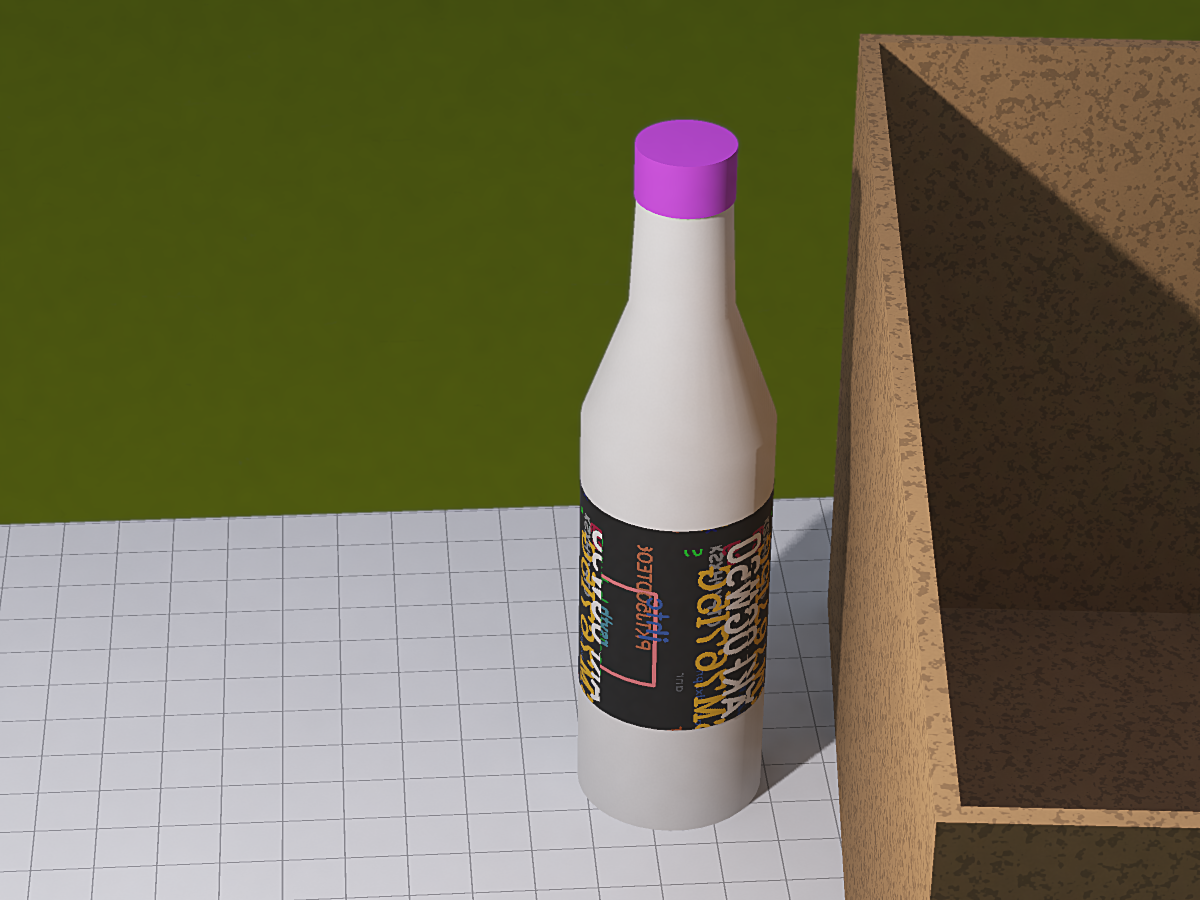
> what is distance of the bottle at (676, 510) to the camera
1.03 metres
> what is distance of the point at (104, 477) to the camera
2.83 metres
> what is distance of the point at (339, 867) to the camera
1.07 metres
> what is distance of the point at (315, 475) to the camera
2.84 metres
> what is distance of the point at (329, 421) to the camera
2.91 metres
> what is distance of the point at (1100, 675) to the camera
1.16 metres
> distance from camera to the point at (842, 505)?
1.12 metres
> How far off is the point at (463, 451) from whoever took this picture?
2.87 metres
